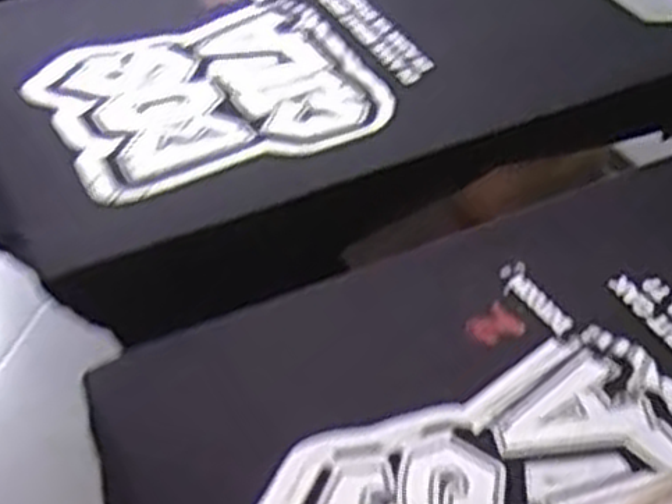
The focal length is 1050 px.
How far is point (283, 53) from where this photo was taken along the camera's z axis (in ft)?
3.033

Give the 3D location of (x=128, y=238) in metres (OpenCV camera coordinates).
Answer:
(-0.150, -0.010, 0.759)

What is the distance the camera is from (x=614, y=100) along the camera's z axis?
2.909 feet

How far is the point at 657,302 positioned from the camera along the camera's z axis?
0.706 meters

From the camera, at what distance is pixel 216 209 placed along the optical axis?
79.9cm

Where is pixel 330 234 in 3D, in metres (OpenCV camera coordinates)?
(-0.004, -0.014, 0.834)

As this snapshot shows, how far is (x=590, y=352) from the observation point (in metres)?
0.675

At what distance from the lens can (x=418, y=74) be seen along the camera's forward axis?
913mm

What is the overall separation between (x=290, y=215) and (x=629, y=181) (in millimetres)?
257

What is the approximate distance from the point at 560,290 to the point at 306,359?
0.589 feet

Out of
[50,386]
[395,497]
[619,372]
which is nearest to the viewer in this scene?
[395,497]

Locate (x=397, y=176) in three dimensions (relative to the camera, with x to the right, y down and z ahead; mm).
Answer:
(49, -61, 833)

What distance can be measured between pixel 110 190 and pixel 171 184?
47mm

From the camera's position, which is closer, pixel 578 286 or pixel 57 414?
pixel 578 286

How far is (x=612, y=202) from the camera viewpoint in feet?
2.514

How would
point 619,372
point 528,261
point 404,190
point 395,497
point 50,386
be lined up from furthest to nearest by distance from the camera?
point 50,386 → point 404,190 → point 528,261 → point 619,372 → point 395,497

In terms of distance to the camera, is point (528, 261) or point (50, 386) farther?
point (50, 386)

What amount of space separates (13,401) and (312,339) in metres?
1.290

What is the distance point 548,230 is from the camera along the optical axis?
751 mm

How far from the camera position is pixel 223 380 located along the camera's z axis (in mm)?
704

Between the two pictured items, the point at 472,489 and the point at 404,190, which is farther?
the point at 404,190

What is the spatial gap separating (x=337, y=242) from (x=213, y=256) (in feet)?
0.360

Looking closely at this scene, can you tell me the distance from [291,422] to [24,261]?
0.744ft
